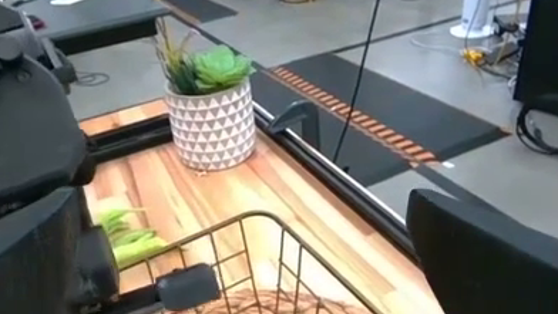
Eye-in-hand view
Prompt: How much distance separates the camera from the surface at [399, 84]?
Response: Approximately 276.8 centimeters.

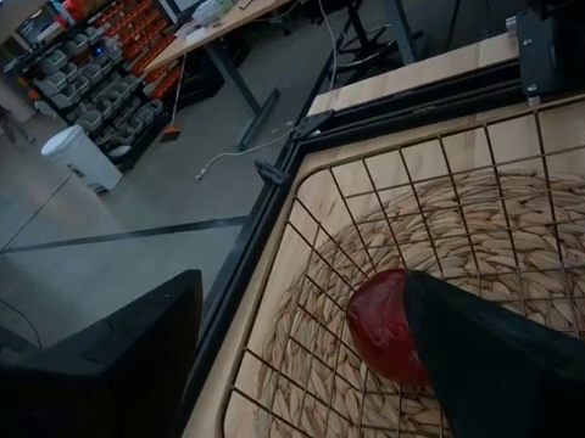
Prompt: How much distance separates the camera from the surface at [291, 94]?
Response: Approximately 310.3 centimeters.

